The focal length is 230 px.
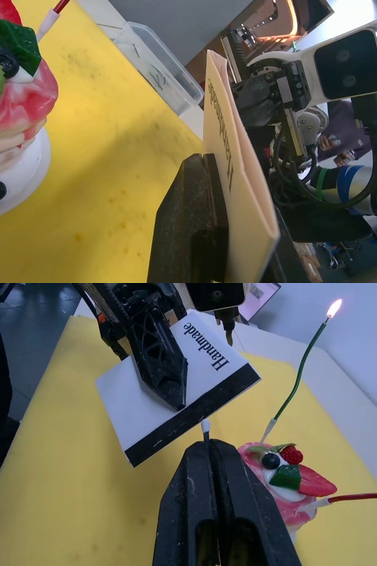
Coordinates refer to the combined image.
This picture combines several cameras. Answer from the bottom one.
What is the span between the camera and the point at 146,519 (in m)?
0.201

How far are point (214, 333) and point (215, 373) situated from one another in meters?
0.029

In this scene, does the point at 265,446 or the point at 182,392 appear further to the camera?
the point at 265,446

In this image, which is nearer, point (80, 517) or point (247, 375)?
point (247, 375)

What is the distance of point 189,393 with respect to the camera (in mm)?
127

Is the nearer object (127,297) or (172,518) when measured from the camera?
(172,518)

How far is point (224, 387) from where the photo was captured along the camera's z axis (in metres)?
0.121

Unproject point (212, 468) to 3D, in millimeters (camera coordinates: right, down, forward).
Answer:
(8, 15, 79)

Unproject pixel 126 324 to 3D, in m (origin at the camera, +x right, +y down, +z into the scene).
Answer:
(-0.041, -0.065, 0.150)

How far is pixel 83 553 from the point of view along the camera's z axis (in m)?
0.169

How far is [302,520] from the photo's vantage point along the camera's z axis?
185 millimetres

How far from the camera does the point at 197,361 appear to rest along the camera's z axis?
0.134m

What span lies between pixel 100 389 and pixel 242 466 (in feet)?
0.386

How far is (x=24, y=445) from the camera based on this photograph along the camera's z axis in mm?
205

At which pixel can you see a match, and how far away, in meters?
[205,428], 0.111 meters

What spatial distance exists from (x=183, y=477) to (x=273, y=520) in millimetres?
29

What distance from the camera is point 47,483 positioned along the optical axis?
0.626 ft

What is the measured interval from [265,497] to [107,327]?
6.07 inches
